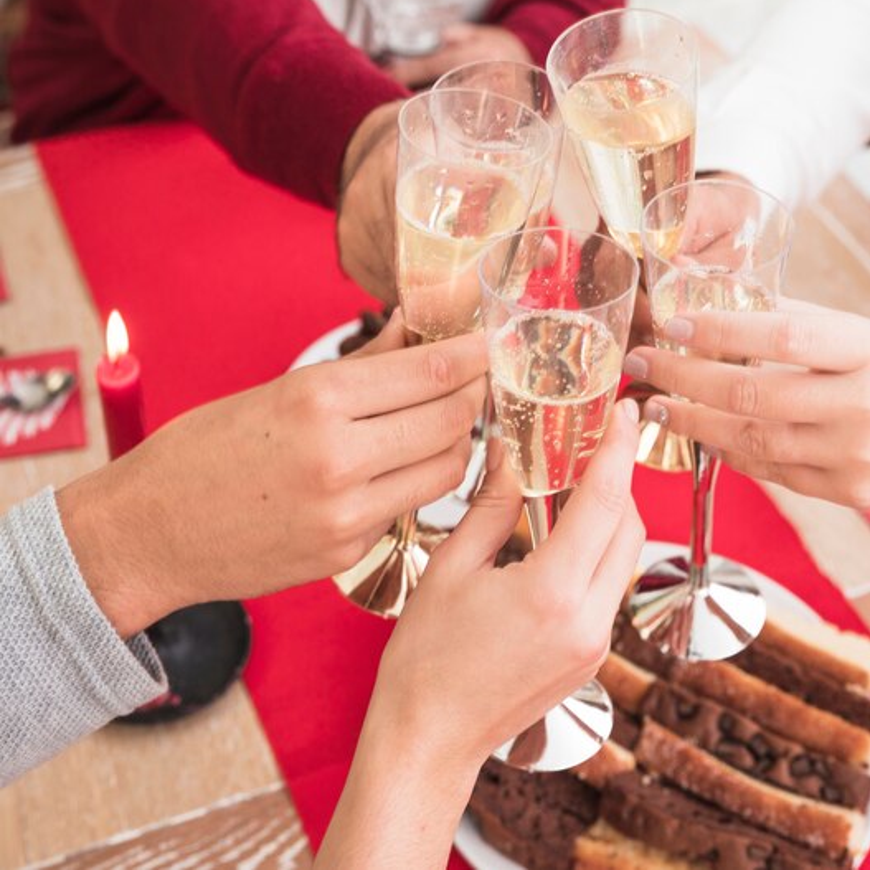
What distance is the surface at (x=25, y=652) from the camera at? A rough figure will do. Approx. 29 in.
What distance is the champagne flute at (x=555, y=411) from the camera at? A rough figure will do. Approx. 28 in.
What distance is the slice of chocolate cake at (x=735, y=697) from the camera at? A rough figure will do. Approx. 32 in.
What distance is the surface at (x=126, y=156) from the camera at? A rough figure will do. Approx. 46 in.
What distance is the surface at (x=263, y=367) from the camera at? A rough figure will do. Approx. 40 in.
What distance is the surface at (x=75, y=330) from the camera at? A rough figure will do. Approx. 41 in.
